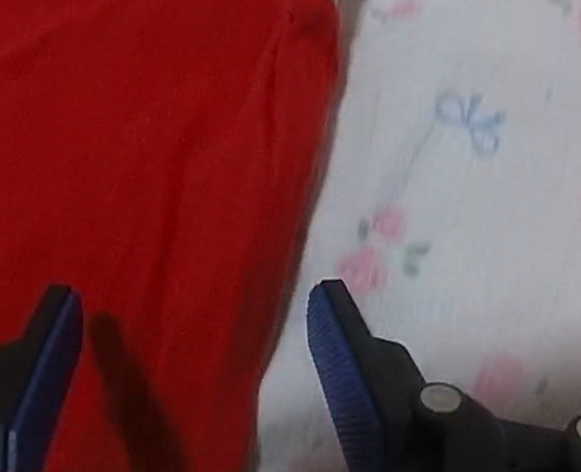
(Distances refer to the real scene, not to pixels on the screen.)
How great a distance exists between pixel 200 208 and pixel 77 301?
0.04 metres

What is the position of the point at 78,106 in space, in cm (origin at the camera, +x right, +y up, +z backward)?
(-6.0, 3.6, -14.4)

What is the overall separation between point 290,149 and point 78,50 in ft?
0.24

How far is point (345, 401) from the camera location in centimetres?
9.6

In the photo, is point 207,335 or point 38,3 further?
point 38,3

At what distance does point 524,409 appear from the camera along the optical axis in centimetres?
11.6

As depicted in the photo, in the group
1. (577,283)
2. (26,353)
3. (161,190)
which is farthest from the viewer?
(161,190)

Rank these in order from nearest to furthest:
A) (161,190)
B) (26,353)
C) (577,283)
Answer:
(26,353) → (577,283) → (161,190)

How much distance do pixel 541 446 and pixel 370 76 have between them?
0.10 metres

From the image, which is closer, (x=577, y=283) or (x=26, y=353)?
(x=26, y=353)

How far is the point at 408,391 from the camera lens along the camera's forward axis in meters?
0.09

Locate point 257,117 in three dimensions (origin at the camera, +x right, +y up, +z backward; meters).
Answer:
(-0.008, 0.029, -0.134)

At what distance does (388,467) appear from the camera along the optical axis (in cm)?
7.6

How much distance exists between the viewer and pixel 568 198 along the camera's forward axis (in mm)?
120

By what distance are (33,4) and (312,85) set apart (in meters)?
0.10

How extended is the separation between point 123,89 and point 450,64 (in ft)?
0.29

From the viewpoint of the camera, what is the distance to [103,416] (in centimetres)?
13.7

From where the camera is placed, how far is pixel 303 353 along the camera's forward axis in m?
0.14

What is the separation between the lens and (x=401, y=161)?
0.13m

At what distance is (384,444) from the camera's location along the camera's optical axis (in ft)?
0.26

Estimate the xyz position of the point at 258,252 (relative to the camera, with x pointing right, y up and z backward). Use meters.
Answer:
(-0.007, -0.004, -0.129)

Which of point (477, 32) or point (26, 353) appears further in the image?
point (477, 32)

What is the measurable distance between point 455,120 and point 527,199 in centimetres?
2.7
